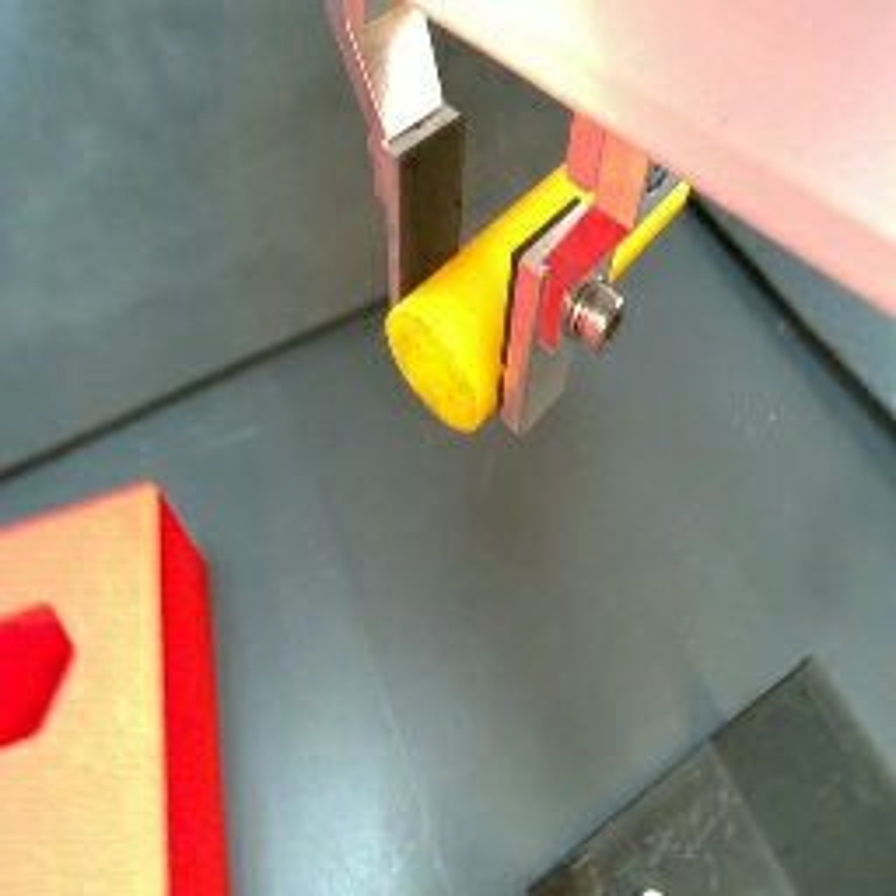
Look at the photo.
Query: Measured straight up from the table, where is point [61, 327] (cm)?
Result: Approx. 3.5 cm.
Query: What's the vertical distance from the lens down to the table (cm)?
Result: Approx. 21.3 cm.
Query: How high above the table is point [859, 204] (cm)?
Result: Approx. 17.8 cm.
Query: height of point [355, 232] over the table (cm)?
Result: Approx. 2.9 cm.
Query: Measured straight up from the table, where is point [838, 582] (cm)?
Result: Approx. 0.0 cm.
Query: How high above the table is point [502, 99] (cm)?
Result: Approx. 5.0 cm.
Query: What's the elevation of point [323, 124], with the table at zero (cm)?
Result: Approx. 6.0 cm.
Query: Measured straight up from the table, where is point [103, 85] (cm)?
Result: Approx. 8.5 cm.
